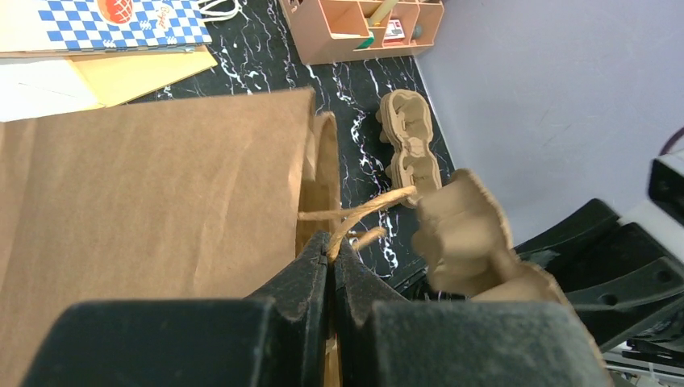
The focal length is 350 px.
Checking: how far is point <432, 228> from my camera right now? Roughly is fine. -> 11 inches
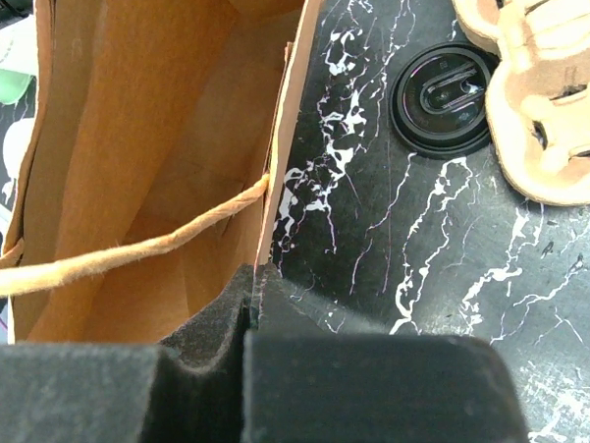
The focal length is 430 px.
Checking: how far is point <571, 276> from my camera right now? Roughly is fine. -> 12 inches
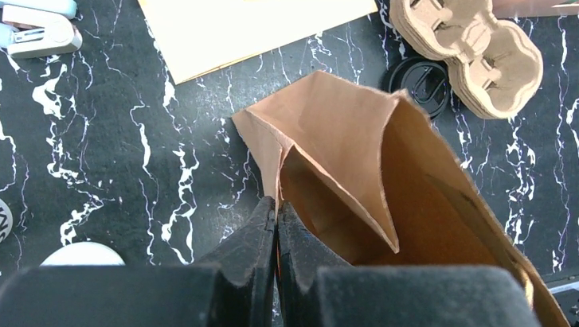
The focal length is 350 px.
Checking: how far is point <573, 43> from my camera right now? Roughly is fine. -> 21 inches
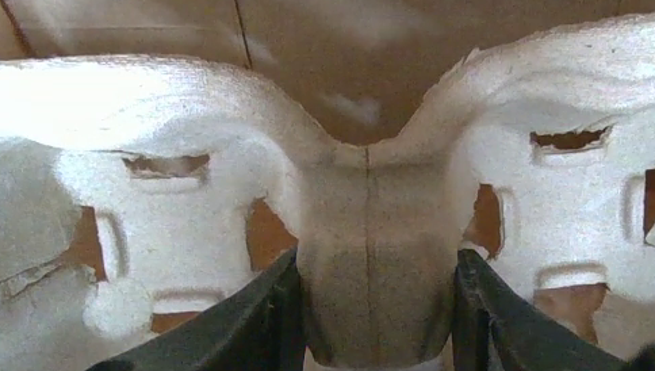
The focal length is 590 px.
Checking: how far is point <371, 237> from my camera right now? Roughly is fine. -> 4 inches
